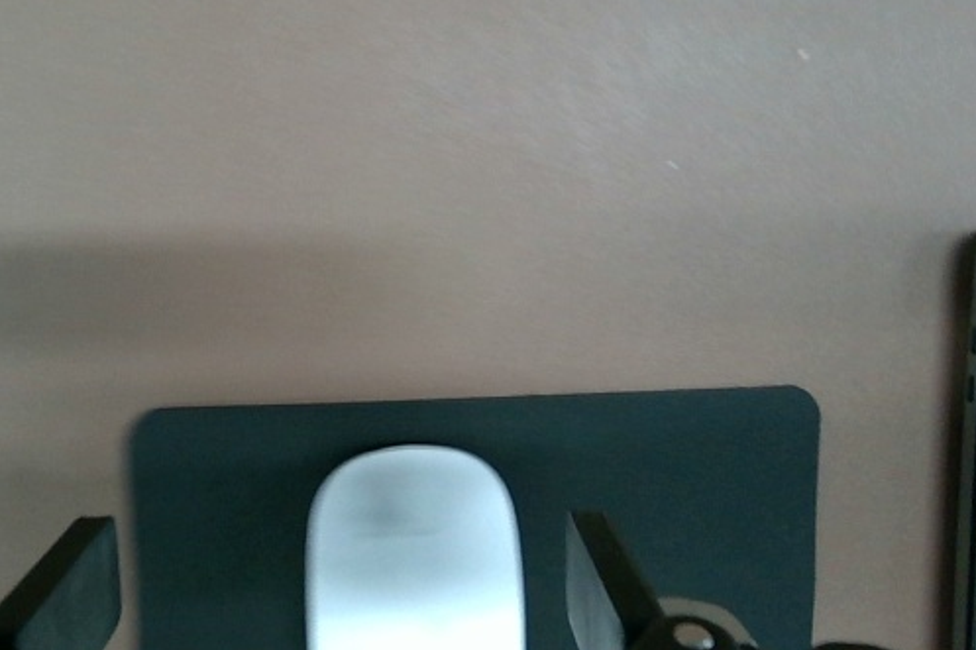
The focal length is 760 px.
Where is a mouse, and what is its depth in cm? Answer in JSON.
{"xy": [413, 556], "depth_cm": 20.9}
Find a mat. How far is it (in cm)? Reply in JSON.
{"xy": [222, 548], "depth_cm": 22.2}
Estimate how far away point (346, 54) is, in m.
0.21
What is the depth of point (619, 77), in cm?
21.7
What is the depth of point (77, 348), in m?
0.21
